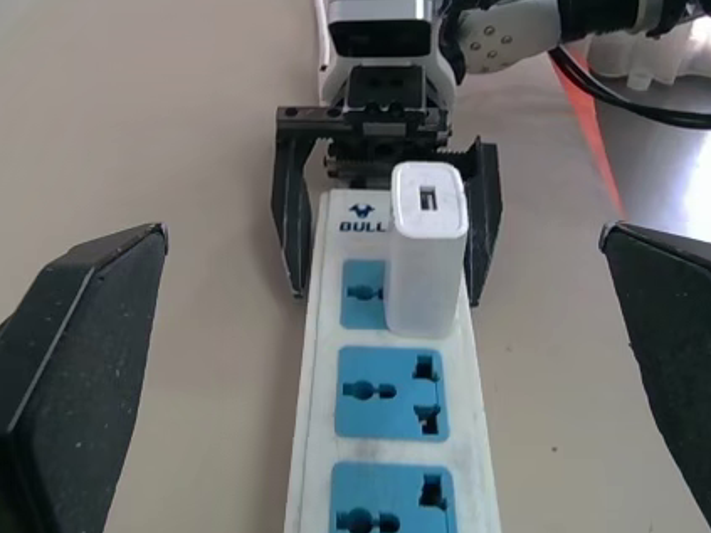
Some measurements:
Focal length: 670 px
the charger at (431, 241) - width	2.2 cm
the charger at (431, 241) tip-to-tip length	5.7 cm
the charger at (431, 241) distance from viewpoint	20.2 cm
